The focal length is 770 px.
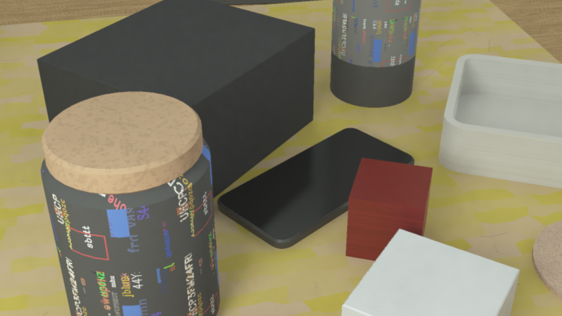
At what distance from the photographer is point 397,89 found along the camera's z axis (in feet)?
2.22

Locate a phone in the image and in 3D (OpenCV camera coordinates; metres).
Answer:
(305, 188), at (0.018, 0.022, 0.565)

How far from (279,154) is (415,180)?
0.486 feet

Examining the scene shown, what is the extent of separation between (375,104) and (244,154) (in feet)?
0.50

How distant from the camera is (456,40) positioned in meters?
0.80

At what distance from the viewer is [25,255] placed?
0.52 metres

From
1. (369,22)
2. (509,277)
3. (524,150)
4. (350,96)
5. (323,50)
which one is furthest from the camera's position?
(323,50)

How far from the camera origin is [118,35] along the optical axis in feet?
1.99

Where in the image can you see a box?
(202,69)

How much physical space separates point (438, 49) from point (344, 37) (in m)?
0.16

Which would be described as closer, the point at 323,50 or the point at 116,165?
the point at 116,165

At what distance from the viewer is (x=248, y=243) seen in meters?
0.53

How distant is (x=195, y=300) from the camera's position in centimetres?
42.8

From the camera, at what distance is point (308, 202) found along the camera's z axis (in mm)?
550

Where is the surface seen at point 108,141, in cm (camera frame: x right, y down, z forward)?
(-8.7, -0.8, 38.7)

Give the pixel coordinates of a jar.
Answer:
[133, 211]

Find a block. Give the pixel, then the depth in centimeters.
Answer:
(385, 205), 48.2 centimeters

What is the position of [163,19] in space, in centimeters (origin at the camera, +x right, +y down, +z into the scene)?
(-9.6, -11.4, 63.1)

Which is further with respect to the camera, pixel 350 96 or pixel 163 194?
pixel 350 96

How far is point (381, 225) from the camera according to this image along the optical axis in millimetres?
492

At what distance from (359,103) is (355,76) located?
0.086 feet
